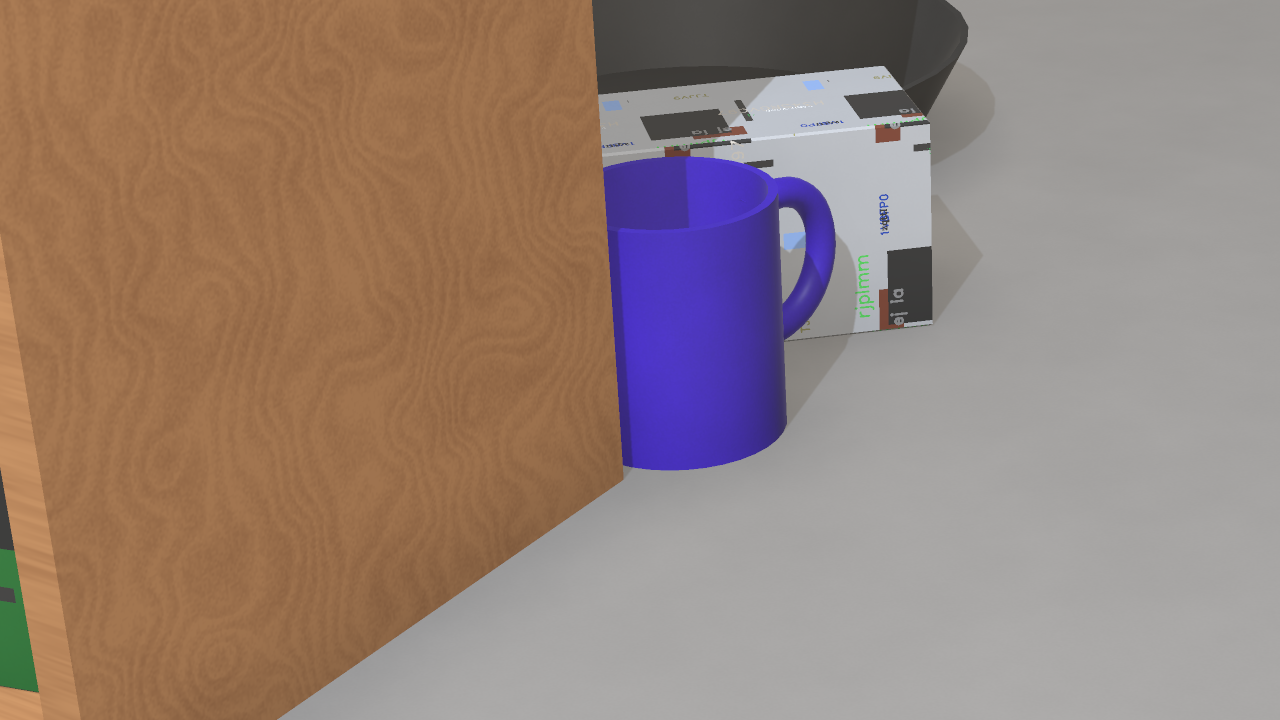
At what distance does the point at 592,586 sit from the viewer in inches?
29.44

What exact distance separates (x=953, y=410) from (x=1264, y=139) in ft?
0.927

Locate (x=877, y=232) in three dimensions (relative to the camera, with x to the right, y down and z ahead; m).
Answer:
(0.080, -0.043, 0.887)

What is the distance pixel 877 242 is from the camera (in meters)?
0.888

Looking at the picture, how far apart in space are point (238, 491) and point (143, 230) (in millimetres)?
79

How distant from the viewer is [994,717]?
672 millimetres

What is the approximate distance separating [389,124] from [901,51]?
471 mm

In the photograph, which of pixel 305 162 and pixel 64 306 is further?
pixel 305 162

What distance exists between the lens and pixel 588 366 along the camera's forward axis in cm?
78.1

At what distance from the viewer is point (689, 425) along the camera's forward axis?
80.7 centimetres

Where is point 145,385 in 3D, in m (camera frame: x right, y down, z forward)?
(-0.117, 0.006, 0.627)

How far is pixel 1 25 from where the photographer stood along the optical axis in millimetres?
569

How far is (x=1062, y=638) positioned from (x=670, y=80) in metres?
0.503

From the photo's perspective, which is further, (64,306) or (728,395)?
(728,395)

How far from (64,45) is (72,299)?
5.8 centimetres

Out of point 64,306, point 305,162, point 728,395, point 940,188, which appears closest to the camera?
point 64,306

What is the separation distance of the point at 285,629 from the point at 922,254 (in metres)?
0.298

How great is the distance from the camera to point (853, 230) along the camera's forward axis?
2.905ft

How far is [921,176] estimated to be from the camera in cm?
88.1

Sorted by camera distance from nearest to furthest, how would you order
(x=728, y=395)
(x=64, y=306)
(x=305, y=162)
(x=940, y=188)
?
(x=64, y=306), (x=305, y=162), (x=728, y=395), (x=940, y=188)

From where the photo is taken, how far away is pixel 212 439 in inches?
25.59

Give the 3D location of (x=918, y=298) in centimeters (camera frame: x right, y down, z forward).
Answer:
(9.5, -2.1, 89.9)
